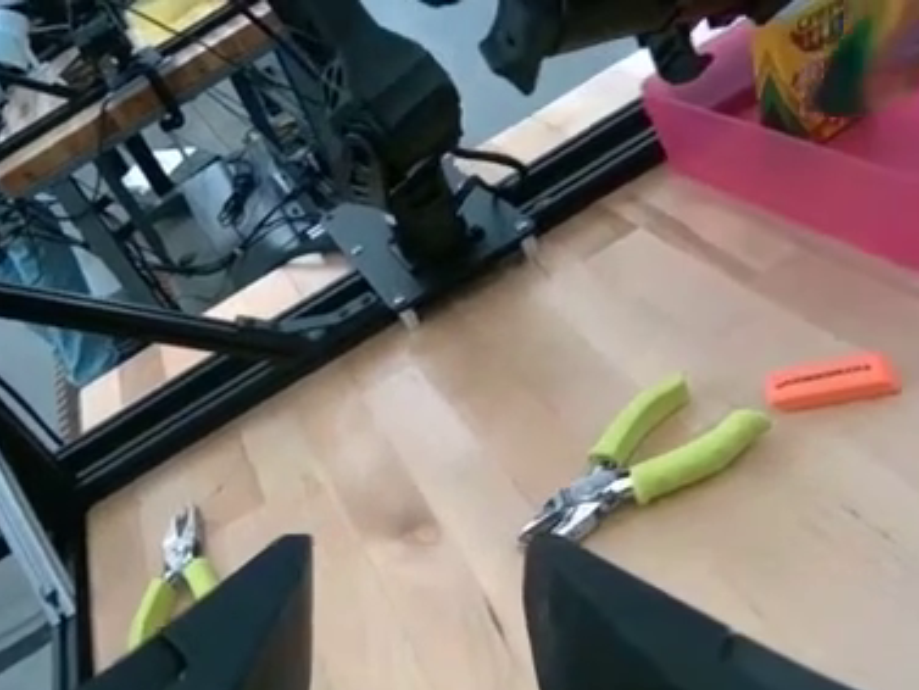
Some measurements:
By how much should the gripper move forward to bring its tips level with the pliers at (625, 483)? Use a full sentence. Only counting the approach direction, the pliers at (625, 483) is forward of the fingertip plane by 10.5 inches.
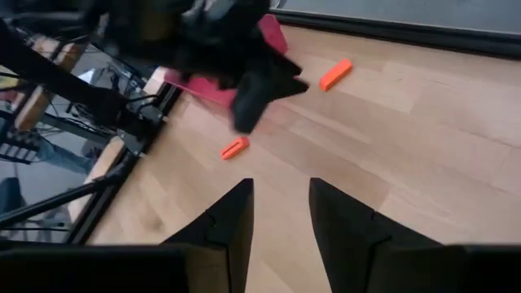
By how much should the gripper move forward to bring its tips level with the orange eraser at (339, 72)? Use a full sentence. Only counting the approach direction, the orange eraser at (339, 72) is forward of the fingertip plane by 13.3 inches.
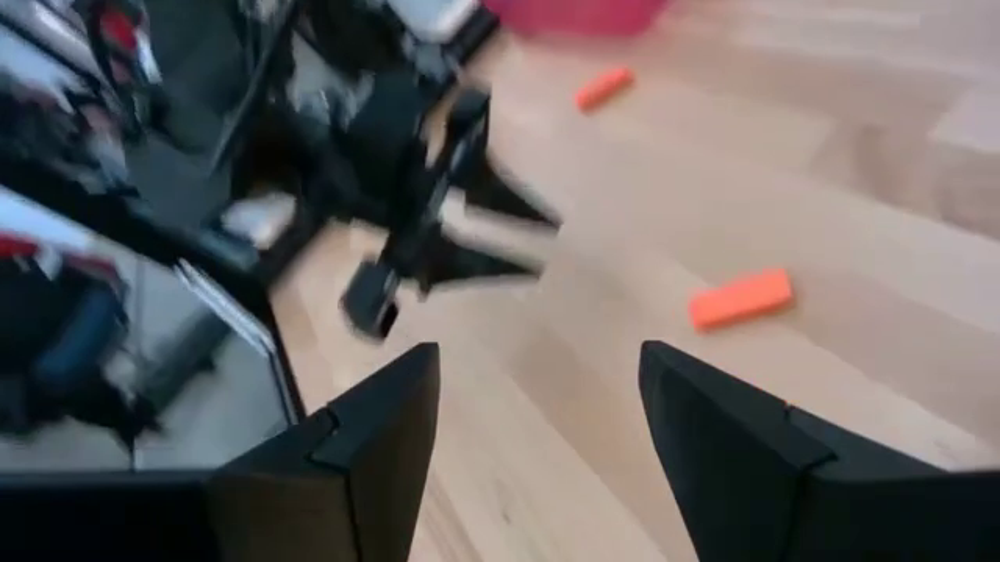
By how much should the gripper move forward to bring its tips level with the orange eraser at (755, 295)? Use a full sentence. Only counting the approach direction, the orange eraser at (755, 295) is forward of the fingertip plane by 7.2 inches.
